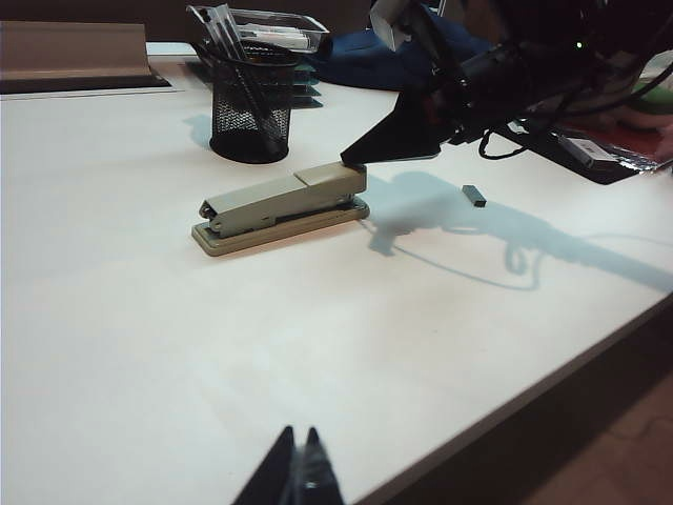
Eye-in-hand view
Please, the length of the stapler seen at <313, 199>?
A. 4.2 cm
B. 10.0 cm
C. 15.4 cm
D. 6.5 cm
C
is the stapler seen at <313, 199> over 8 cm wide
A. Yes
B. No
B
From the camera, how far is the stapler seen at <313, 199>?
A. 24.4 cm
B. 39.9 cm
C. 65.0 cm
B
